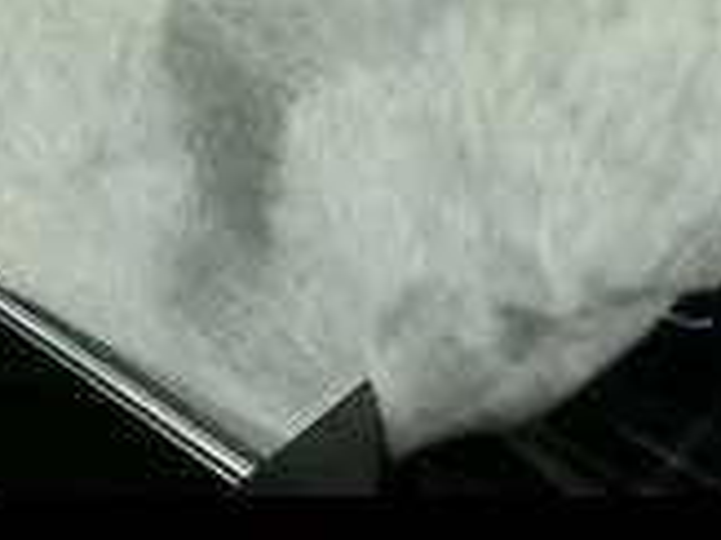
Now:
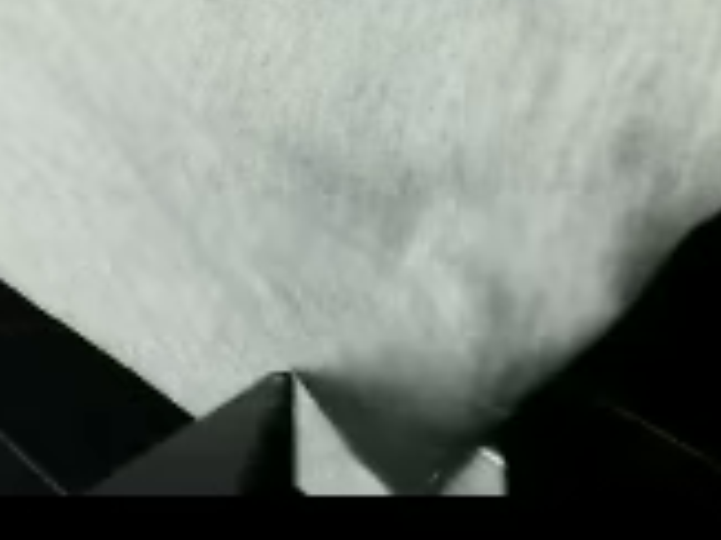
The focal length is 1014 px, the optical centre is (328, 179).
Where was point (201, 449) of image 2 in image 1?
on the gripper
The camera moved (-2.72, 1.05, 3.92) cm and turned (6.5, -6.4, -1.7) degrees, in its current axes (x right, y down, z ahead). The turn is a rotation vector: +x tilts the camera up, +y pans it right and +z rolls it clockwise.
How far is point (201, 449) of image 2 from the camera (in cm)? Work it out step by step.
Same point in image 1: it moves with the camera, so can't triangulate
Depth by eye: about 16.0 cm
